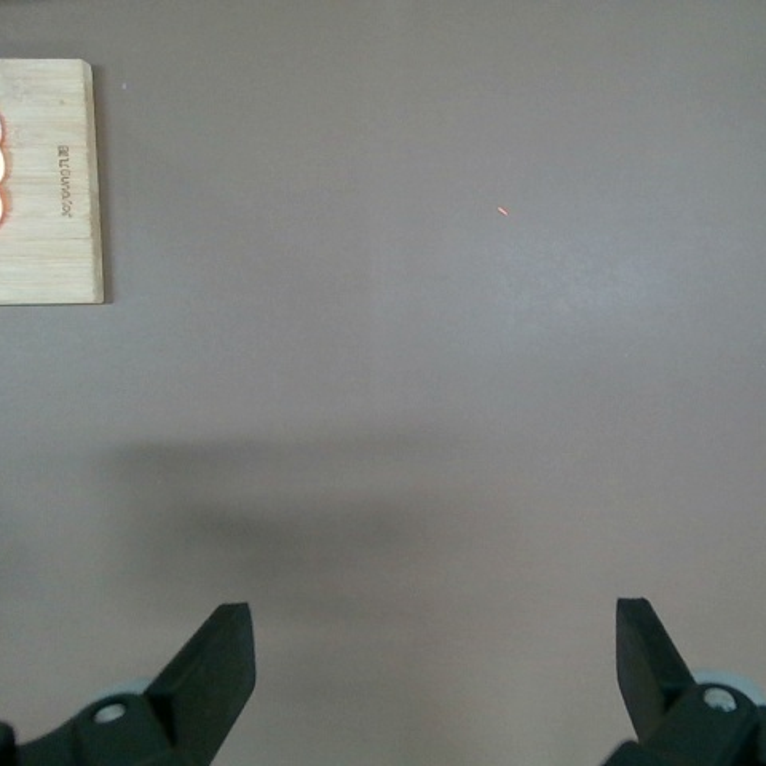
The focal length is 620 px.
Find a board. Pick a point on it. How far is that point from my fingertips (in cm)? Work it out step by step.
Where the fingertips would meet: pixel (435, 610), depth ≈ 16.4 cm
Board: pixel (42, 256), depth ≈ 61.1 cm
Forward = object depth - fingertip depth = 61.1 - 16.4 = 44.7 cm
Right of the fingertips ≈ -42.3 cm
Down from the fingertips ≈ -18.9 cm
Total distance = √(forward² + right² + down²) = √(44.7² + (-42.3)² + (-18.9)²) = 64.4 cm
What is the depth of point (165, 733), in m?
0.109
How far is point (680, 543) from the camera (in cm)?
65.5
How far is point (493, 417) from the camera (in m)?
0.644
